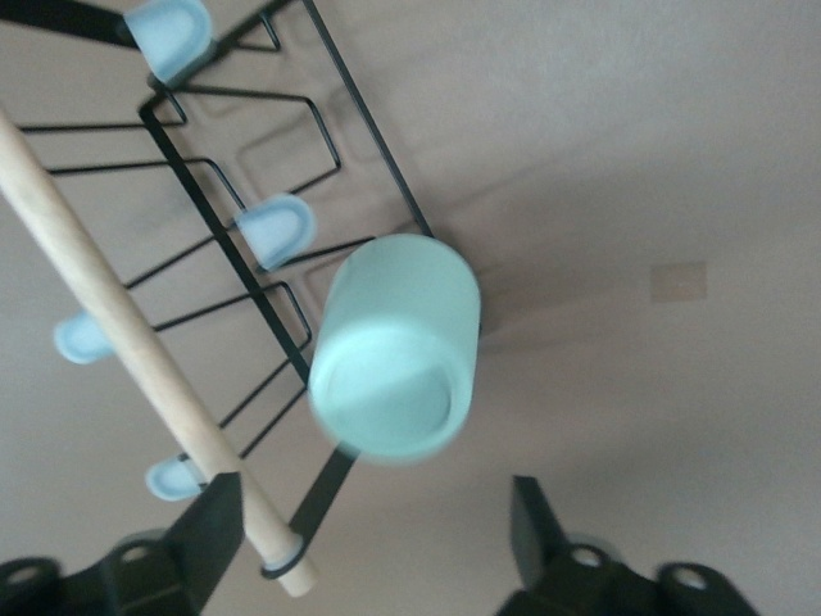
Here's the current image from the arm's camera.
What is the current distance between the fingertips and the handle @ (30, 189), in centimetres? A rough figure will do. Don't use digits. -> Fifteen centimetres
TCP to the light blue cup @ (394, 358), side/vertical/depth components, in centimetres? A rough figure will do. Don't use digits. -> Zero centimetres right, four centimetres up, one centimetre forward
